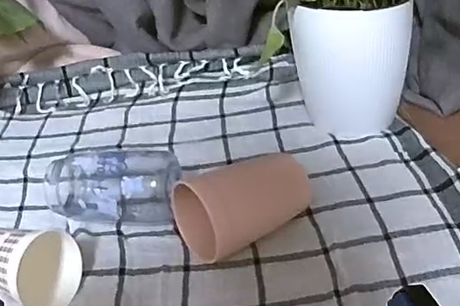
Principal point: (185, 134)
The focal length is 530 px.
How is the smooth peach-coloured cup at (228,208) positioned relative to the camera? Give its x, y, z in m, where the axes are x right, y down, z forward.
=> (0.027, 0.048, 0.419)
